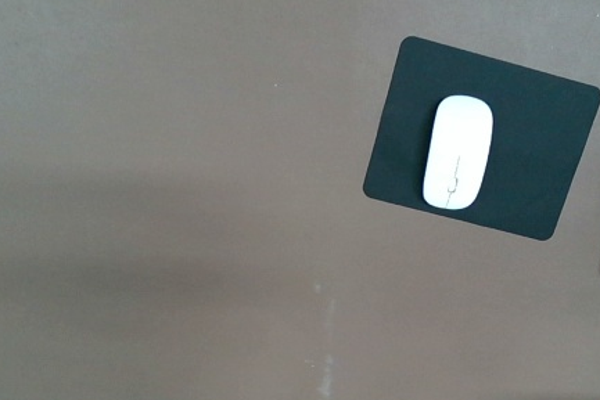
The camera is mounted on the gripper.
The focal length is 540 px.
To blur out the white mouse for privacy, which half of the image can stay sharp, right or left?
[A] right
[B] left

[B] left

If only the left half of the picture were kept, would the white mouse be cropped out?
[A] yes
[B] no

[A] yes

